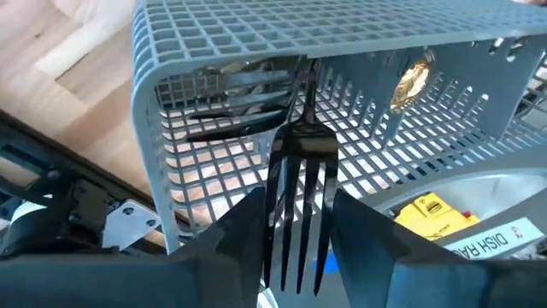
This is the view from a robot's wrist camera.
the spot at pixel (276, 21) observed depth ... 15 cm.
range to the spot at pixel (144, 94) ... 10 cm.
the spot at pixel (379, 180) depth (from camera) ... 18 cm.
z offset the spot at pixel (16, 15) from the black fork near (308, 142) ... 7 cm.
